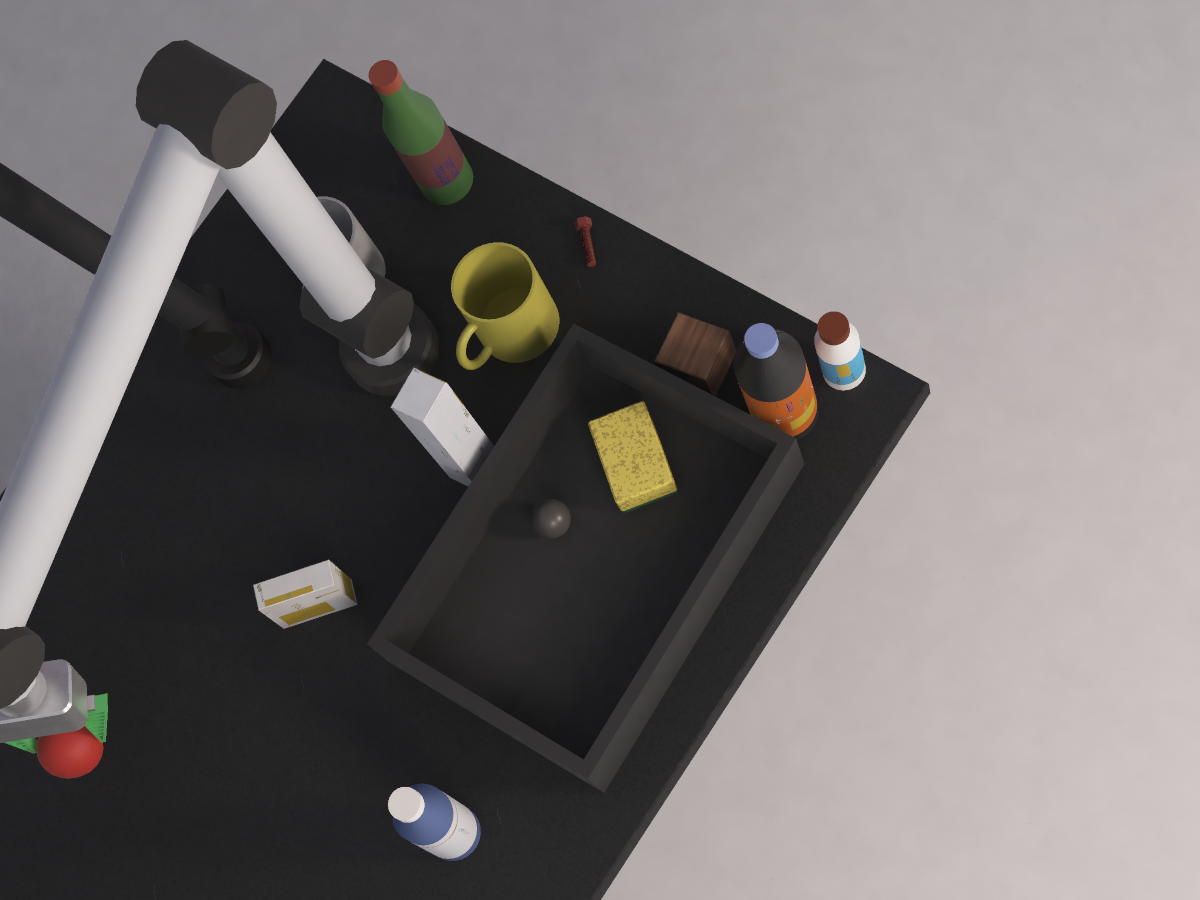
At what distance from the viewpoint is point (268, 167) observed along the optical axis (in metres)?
1.729

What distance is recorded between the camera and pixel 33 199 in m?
1.789

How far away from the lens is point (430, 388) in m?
1.894

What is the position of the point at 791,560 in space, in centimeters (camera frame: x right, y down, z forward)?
(18.8, 10.8, 198.4)

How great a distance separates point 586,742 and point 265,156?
0.645 meters

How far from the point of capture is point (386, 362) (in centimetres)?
210.0

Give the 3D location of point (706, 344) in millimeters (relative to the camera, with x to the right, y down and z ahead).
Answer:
(106, -105, 2017)

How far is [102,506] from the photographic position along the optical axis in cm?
215.8

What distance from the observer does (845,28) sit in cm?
298.1

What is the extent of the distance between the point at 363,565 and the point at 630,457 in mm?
301

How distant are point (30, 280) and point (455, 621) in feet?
4.545

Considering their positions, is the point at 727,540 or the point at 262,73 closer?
the point at 727,540

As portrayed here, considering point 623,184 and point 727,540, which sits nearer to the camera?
point 727,540

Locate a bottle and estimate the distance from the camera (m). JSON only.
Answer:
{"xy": [776, 380], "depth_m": 1.891}

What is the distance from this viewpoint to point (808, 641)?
105.64 inches

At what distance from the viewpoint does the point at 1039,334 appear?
108.70 inches

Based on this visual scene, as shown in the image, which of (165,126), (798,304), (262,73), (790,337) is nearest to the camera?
(165,126)

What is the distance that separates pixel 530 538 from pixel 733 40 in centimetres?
122.4

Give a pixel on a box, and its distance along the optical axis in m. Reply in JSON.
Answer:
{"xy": [305, 594], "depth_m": 1.996}
